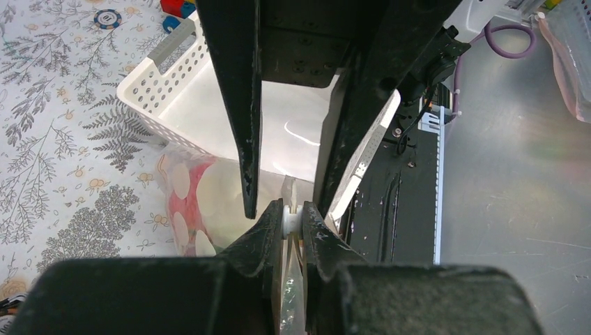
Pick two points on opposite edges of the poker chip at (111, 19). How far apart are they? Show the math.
True size ≈ 4.1 cm
Opposite edges: (94, 19), (121, 19)
Size in pixels = 121 - 94 = 27 px
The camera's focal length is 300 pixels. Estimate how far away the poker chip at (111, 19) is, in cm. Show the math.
Depth = focal length × true size / size in pixels = 300 × 4.1 / 27 = 45.6 cm
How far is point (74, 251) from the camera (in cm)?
35.0
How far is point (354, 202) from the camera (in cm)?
42.2
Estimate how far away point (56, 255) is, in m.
0.346
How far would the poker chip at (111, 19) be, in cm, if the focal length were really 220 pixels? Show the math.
Depth = focal length × true size / size in pixels = 220 × 4.1 / 27 = 33.4 cm
